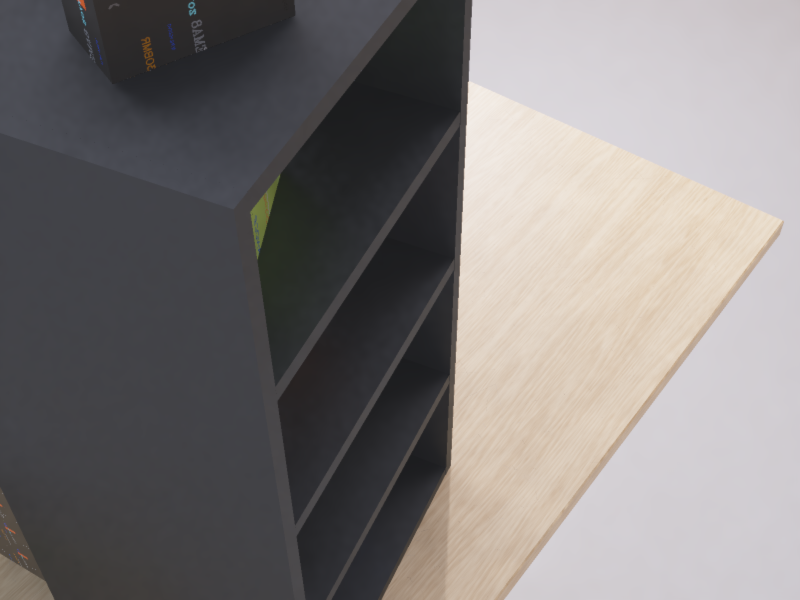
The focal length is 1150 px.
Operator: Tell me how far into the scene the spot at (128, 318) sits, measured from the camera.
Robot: 0.74 m.
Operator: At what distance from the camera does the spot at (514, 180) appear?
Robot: 1.67 m.
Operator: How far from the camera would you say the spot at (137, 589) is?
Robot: 1.07 m.
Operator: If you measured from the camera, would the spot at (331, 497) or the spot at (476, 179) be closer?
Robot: The spot at (331, 497).
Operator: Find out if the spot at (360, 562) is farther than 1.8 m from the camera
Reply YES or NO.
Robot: NO.
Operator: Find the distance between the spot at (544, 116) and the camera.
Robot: 1.77 m.
